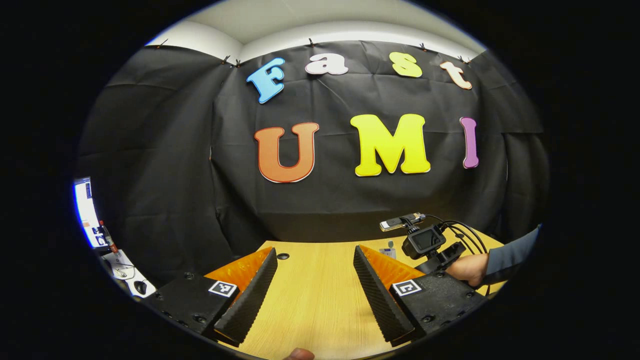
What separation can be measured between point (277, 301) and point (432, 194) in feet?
2.529

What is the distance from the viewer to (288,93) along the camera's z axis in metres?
0.655

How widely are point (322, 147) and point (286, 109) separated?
0.283 metres

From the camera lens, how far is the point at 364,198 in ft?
2.152

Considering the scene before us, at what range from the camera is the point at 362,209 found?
0.661 m

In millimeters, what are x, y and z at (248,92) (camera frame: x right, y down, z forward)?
(-382, -564, 667)

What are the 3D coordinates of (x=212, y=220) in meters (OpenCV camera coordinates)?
(-0.494, 0.188, 0.600)

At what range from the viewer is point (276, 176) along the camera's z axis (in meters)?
0.693

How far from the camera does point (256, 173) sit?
2.291ft

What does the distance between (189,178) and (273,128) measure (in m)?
0.461

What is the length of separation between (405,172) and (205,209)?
0.901 metres

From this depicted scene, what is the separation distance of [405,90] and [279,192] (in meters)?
0.831

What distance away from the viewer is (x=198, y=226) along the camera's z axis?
0.523 m

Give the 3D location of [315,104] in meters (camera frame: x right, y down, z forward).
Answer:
(-0.019, -0.413, 0.649)

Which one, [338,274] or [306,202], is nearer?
[338,274]

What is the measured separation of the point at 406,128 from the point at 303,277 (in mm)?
784

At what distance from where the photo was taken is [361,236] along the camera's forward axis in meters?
0.693

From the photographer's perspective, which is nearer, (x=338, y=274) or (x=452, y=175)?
(x=338, y=274)

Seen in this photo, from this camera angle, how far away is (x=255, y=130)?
2.266ft

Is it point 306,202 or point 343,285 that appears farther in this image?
point 306,202

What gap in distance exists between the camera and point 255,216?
71.4 centimetres
